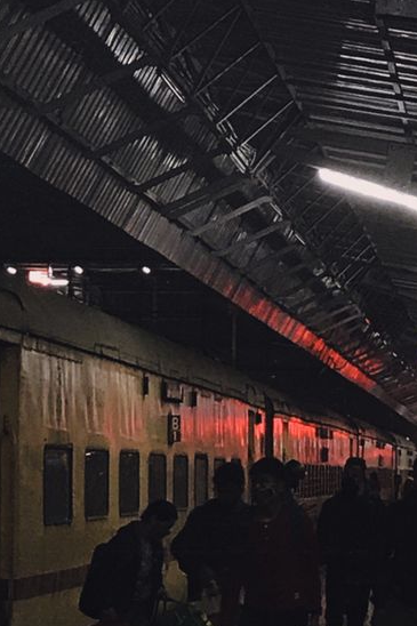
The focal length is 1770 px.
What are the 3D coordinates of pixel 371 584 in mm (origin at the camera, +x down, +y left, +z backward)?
(1838, -1107, -12001)

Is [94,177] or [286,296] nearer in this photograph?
[94,177]

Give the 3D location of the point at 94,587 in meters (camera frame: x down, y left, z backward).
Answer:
(1.78, 0.74, -11.58)

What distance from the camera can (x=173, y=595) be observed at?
794 inches

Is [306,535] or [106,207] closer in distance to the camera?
[306,535]

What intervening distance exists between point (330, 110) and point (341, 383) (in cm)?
2732

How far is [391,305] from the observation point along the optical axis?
3523cm

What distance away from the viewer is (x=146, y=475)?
57.7 ft

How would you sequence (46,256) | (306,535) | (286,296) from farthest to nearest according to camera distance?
(286,296)
(46,256)
(306,535)

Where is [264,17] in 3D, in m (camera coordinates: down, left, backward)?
(-2.46, -0.46, -14.64)

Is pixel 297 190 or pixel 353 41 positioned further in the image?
pixel 297 190

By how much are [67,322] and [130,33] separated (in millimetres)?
2448

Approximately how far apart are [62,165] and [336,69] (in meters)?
2.72

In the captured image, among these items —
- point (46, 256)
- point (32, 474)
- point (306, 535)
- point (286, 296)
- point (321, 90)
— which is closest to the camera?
point (306, 535)

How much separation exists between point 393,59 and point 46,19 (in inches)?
112

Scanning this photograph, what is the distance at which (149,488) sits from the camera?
17.7m

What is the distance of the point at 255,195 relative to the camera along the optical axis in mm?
21540

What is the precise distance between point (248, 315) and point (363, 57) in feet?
45.2

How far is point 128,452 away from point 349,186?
3884mm

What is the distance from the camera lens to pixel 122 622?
11539mm

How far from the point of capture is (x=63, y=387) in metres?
14.1

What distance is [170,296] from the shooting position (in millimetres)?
27212

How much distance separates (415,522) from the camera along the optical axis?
10788 millimetres
